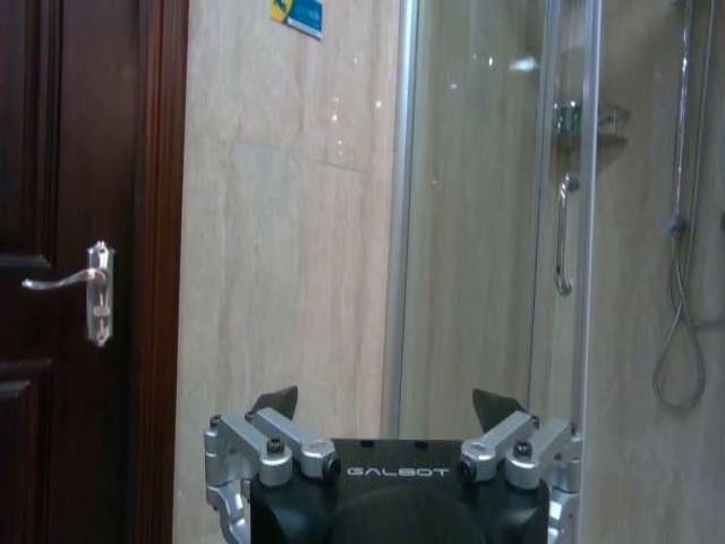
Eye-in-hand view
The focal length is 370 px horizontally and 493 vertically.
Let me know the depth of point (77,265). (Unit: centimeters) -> About 67.9 cm from the camera.
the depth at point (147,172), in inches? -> It's roughly 25.3 in from the lens.
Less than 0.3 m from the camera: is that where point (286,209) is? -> No
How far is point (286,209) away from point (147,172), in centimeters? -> The distance is about 26.2 cm.
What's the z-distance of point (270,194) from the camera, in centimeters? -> It's about 77.8 cm away.
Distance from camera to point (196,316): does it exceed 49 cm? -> Yes
